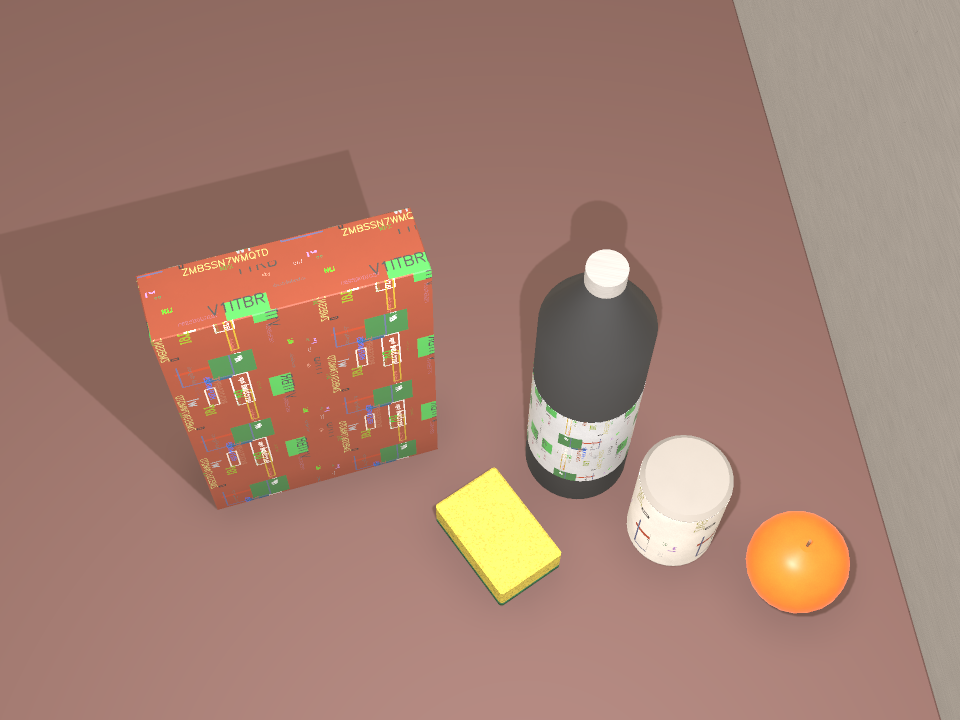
**How far do you reckon the box at (300, 355) is from the sponge at (498, 536)?**
0.26 metres

**The surface at (590, 243) is how far from the camera?**
1.37 metres

**What's the distance to the bottle at (588, 377) from the camera position?**
1.05 metres

**Not the pixel distance, the real one: how far is the can at (679, 499) from the bottle at (588, 377)?**
0.15 metres

**By what amount is the surface at (454, 589) deeper than the box at (300, 355)?**
0.16 metres

**Which is further into the scene, the surface at (582, 314) or the sponge at (498, 536)?**
the sponge at (498, 536)

**Please determine how far apart the surface at (215, 494) and the surface at (436, 312) are.**
0.27 metres

**At what distance from the camera does the can at (679, 499) appear?**
1.14 metres

